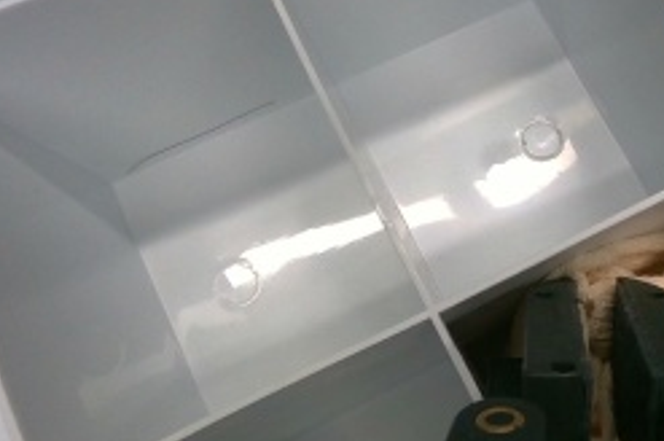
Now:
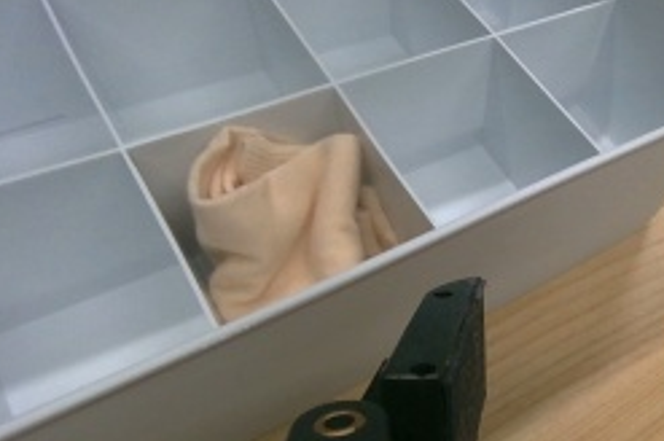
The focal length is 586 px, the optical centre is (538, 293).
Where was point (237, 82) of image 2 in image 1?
[496, 22]
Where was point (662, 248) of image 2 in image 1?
out of view
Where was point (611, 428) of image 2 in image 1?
out of view
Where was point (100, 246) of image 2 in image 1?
[372, 382]
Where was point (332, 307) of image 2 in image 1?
out of view
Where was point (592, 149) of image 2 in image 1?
out of view
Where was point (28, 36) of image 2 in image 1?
[229, 8]
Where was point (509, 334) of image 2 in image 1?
out of view
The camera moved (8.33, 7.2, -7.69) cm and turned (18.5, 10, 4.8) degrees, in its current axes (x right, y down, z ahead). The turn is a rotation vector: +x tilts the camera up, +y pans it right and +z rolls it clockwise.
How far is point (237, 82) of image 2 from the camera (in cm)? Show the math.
Same point in image 1: (496, 22)
Lens distortion: small
Corrected for the turn = (496, 22) rotated by (-18.5, -10, -4.8) degrees = (385, 232)
Shift in y = 232 - 82 = 150 px
Pixels from centre = 232 - 293 = -61 px
Depth = (focal length * move down - pixels from centre * move ahead) / shift = (586 * 7.2 - (-61) * (-7.69)) / 150 = (4219.2 - 469.09) / 150 = 3750.11 / 150 = 25.0 cm
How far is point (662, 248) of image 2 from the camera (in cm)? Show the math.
Same point in image 1: out of view, so can't triangulate
Depth ≈ 24.7 cm
